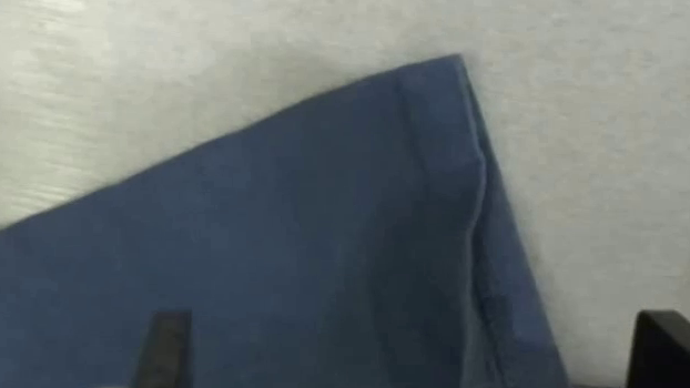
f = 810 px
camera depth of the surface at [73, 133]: 23 cm
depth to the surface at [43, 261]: 24 cm
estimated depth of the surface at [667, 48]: 22 cm
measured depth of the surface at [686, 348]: 15 cm
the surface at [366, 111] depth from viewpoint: 22 cm
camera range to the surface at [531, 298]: 22 cm
